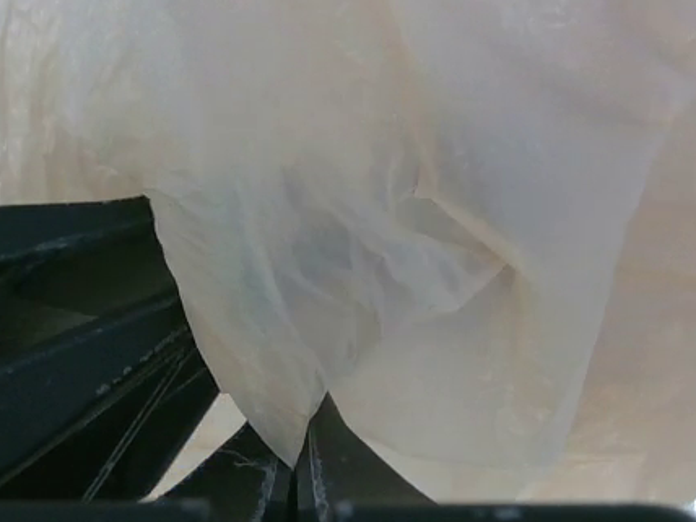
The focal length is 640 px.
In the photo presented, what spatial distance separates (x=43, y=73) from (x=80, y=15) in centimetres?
2.6

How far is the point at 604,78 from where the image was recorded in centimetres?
28.4

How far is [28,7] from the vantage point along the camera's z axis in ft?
0.766

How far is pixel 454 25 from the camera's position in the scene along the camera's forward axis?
0.273m

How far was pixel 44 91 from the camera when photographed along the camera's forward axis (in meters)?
0.225

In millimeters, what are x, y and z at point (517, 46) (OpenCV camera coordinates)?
(71, -90, 278)

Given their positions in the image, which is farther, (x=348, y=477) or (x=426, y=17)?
(x=426, y=17)

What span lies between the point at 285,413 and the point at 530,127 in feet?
0.667

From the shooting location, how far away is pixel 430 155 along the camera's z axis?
26.5cm

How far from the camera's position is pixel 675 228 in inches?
11.59

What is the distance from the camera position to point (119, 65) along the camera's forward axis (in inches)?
8.91

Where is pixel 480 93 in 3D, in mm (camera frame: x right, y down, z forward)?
(54, -69, 272)

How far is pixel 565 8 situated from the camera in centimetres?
28.5

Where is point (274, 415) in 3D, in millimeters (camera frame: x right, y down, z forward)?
(-13, 27, 110)

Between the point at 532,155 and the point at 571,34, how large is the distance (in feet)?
0.185

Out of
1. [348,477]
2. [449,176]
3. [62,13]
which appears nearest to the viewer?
[348,477]

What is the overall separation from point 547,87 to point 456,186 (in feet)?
0.196

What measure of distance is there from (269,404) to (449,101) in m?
0.186

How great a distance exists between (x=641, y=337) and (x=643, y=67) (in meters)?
0.119

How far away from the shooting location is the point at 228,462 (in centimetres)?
8.9

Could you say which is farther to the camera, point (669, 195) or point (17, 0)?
point (669, 195)

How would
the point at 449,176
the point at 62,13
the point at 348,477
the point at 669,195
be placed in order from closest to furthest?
the point at 348,477, the point at 62,13, the point at 449,176, the point at 669,195
